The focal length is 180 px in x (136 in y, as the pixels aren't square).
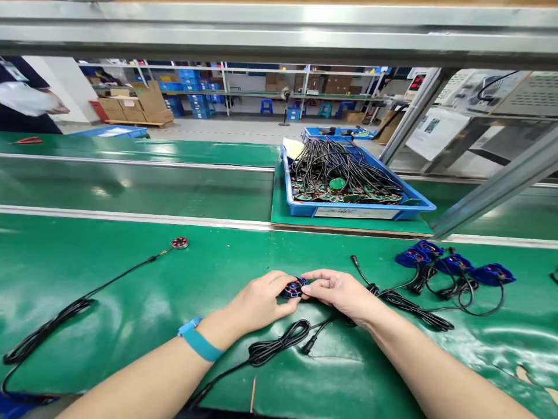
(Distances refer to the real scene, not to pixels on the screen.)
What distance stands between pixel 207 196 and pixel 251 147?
0.586 meters

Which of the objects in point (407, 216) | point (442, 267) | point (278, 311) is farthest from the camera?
point (407, 216)

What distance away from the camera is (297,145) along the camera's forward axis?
82.6cm

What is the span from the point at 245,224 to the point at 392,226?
0.411m

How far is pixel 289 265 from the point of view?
427 mm

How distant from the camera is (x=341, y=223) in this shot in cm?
51.4

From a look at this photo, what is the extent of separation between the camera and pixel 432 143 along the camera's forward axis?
846mm

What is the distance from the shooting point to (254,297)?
0.959 feet

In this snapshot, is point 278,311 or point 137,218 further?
point 137,218

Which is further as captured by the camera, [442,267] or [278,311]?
[442,267]

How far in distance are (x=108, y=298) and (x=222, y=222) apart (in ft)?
1.038

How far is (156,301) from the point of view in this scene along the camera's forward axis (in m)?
0.340

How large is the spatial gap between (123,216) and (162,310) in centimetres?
40.8

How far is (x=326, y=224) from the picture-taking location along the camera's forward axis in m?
0.510

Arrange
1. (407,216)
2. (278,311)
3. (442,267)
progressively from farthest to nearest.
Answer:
1. (407,216)
2. (442,267)
3. (278,311)

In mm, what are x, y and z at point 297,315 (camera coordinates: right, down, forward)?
(33, 258, 337)

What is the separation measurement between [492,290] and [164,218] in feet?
2.787

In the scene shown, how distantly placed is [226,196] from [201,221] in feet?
0.554

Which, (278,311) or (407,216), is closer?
(278,311)

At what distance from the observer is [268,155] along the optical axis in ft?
3.497

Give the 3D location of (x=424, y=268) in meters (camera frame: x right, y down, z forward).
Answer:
(0.335, 0.181, 0.442)

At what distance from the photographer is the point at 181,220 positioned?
1.748ft

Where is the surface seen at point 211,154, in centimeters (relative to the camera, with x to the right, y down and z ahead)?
(-39.9, -42.4, 104.2)
